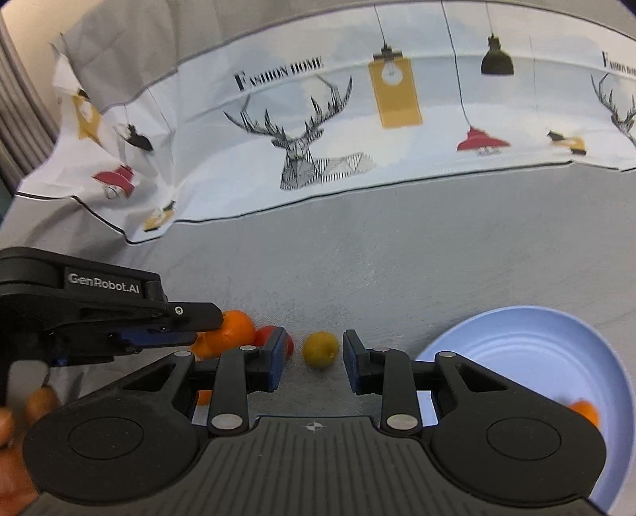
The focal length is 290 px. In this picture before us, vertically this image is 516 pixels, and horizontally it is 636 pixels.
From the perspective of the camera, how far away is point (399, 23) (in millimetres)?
294

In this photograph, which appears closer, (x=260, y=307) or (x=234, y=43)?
(x=260, y=307)

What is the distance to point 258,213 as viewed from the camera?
0.351 m

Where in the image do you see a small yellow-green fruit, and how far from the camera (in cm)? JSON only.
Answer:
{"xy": [320, 349], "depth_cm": 21.4}

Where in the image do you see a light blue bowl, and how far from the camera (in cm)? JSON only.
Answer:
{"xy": [537, 349], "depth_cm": 16.6}

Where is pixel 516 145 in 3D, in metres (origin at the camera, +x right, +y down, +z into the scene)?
(0.271, -0.161, 0.307)

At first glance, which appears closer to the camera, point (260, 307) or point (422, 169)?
point (260, 307)

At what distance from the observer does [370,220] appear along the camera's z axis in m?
0.298

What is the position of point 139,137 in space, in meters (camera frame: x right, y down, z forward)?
(-0.280, -0.206, 0.388)

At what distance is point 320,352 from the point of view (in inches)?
8.41

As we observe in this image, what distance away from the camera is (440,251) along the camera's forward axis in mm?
254

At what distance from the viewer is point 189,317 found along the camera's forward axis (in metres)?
0.161

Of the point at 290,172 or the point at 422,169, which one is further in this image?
the point at 290,172

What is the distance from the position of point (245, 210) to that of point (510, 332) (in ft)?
1.033

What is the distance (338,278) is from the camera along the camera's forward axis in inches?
10.51

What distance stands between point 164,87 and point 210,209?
0.743 ft

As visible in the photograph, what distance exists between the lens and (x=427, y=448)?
47mm

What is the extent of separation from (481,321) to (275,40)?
0.414m

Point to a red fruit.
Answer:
[264, 333]

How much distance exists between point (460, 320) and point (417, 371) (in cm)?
14.6
